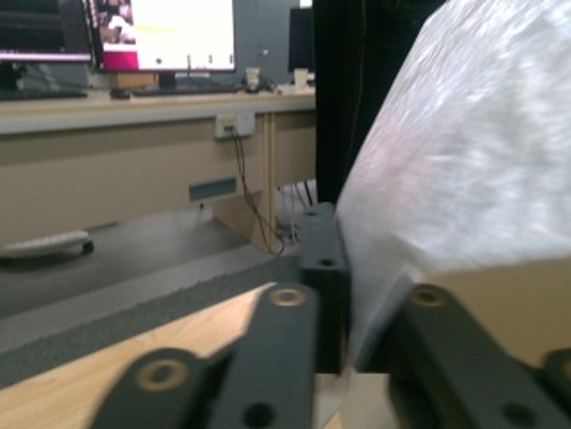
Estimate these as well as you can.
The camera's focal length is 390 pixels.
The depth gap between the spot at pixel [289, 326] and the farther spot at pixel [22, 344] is 3.9 feet.
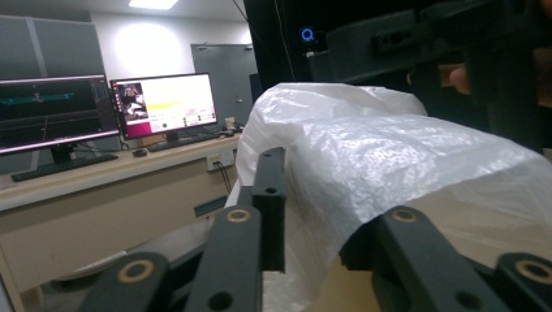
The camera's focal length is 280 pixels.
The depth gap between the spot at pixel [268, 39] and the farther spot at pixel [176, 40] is 9.1 feet.
